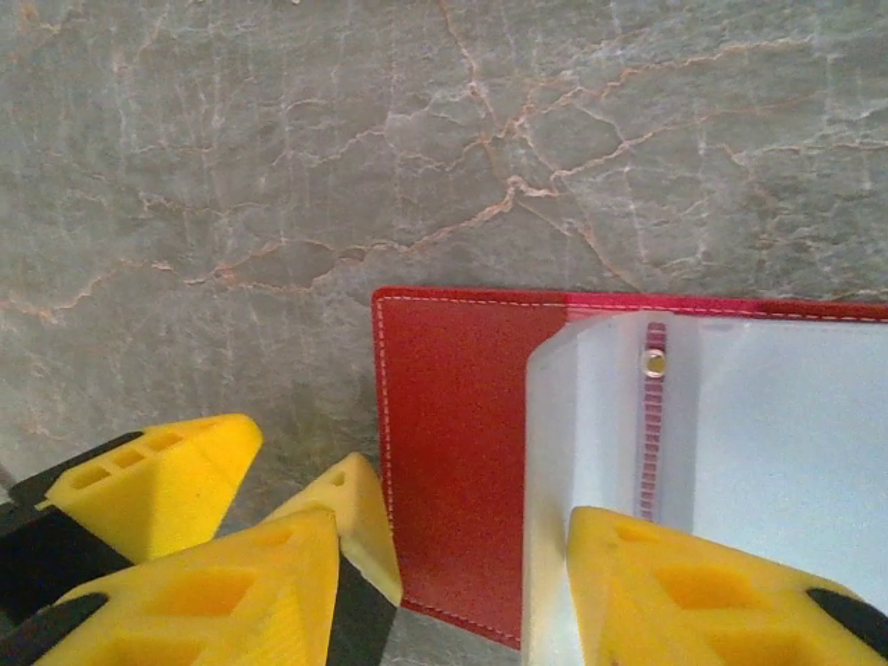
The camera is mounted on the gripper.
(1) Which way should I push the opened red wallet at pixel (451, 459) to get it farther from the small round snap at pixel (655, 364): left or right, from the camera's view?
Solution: Left.
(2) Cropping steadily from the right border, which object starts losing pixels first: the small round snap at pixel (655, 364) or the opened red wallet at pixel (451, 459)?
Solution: The small round snap.
